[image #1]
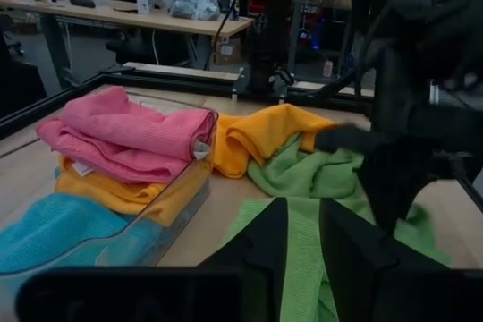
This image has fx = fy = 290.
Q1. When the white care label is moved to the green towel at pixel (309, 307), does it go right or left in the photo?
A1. right

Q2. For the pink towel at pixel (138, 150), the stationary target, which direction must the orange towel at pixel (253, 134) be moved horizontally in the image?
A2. left

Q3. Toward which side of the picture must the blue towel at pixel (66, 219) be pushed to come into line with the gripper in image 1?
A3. right

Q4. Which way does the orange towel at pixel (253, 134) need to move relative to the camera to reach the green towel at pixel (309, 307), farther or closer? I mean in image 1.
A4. closer

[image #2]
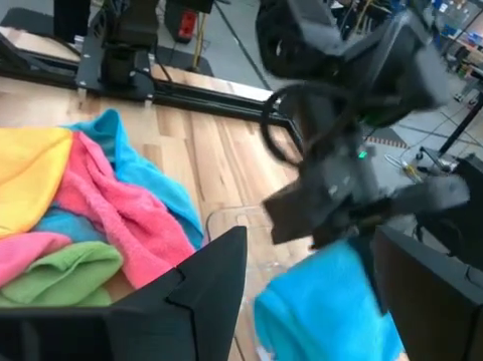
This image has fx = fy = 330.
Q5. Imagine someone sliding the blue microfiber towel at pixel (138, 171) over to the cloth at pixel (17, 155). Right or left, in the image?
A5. left

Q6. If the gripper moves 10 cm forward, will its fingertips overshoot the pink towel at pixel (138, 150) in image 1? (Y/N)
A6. N

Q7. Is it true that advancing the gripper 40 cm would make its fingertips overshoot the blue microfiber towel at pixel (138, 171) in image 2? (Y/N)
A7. Y

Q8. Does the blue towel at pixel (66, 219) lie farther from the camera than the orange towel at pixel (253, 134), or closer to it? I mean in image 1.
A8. closer

